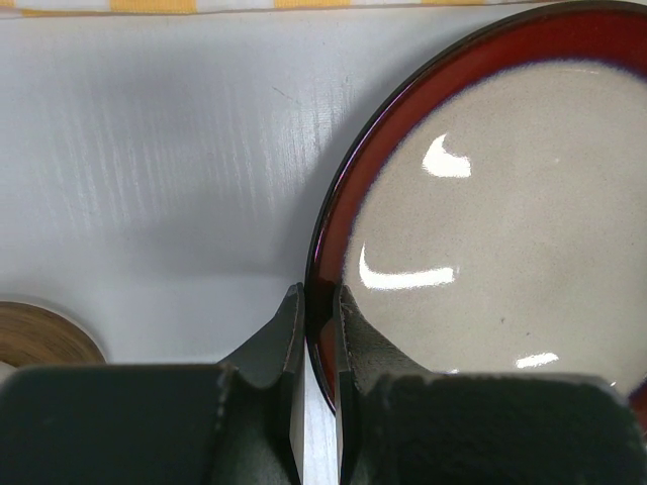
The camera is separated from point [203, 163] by 0.138 metres.
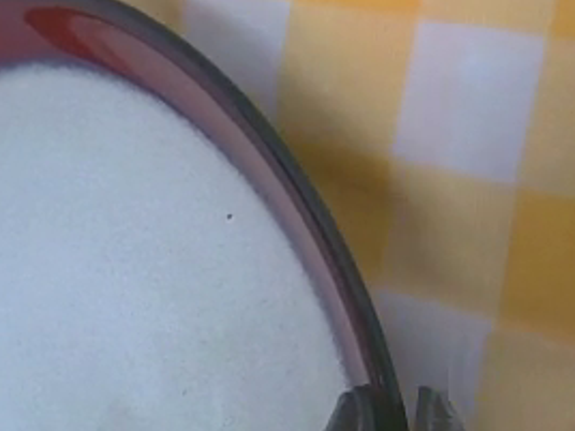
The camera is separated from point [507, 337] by 0.153 metres.
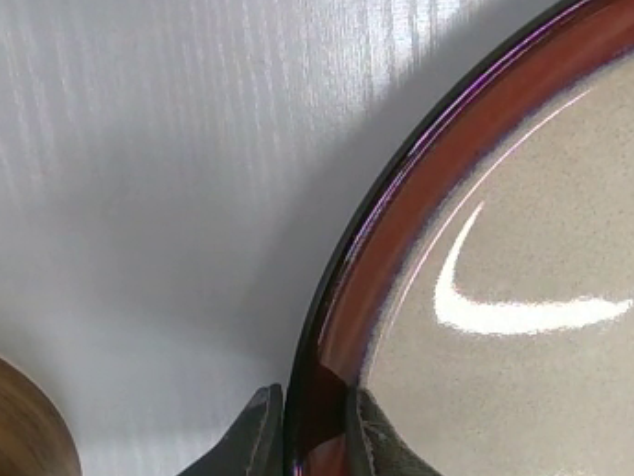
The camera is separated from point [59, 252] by 0.145 metres.
